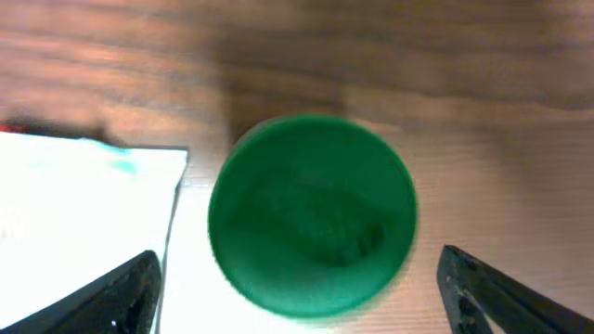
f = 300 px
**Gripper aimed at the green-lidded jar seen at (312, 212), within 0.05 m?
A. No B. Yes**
B

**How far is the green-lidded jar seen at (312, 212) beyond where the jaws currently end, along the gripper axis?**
6 mm

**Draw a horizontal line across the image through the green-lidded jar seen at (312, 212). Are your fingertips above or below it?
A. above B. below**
B

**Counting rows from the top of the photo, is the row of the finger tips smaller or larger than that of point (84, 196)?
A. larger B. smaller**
A

